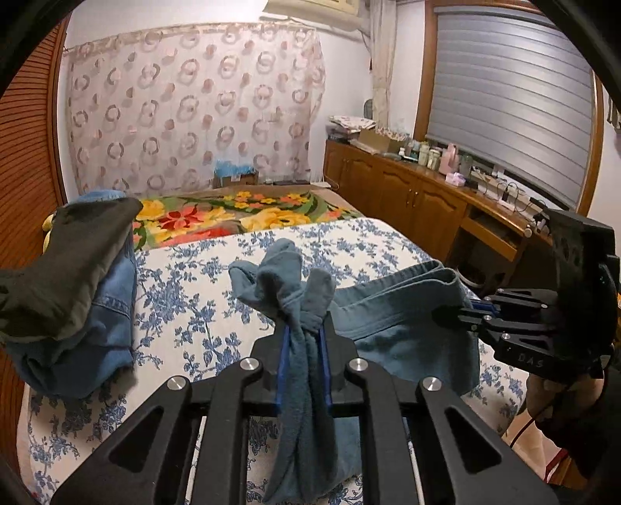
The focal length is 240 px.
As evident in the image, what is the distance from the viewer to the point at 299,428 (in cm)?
9.2

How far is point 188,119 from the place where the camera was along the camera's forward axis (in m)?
1.478

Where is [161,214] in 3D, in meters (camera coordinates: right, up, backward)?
(-0.703, 0.237, -1.019)

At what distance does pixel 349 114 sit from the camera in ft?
6.578

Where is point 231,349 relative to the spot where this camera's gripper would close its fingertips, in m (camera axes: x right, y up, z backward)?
(-0.076, -0.056, -0.102)

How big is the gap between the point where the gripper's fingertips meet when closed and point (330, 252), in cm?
27.7

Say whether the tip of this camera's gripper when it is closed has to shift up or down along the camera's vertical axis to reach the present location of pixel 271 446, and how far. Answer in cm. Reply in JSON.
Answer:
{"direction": "down", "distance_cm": 11.8}

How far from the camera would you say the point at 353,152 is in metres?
1.813

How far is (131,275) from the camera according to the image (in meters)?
0.212

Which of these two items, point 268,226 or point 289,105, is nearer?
point 268,226

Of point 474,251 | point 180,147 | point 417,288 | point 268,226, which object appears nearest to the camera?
point 417,288

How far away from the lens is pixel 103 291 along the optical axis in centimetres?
15.4

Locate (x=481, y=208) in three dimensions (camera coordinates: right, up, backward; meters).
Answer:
(0.953, 0.287, -1.007)

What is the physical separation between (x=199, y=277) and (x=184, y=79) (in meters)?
1.881

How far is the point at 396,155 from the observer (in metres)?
1.568

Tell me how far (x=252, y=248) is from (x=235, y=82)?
1839mm

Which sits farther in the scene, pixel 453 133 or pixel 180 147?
pixel 180 147

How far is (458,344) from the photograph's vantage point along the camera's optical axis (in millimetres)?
156

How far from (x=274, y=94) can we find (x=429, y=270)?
2.060 m

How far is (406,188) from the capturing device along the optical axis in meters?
1.433

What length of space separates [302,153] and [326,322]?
7.205 ft

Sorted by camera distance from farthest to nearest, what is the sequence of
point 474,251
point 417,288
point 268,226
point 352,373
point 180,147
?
point 180,147, point 474,251, point 268,226, point 417,288, point 352,373

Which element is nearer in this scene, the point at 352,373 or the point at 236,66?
the point at 352,373

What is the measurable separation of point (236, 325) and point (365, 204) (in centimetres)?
176.4

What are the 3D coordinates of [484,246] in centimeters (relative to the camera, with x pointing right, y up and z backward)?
(110.1, 9.6, -116.2)

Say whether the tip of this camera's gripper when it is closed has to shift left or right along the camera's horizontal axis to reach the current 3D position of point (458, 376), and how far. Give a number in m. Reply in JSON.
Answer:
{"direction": "right", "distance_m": 0.129}

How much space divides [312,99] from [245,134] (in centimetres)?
68.4
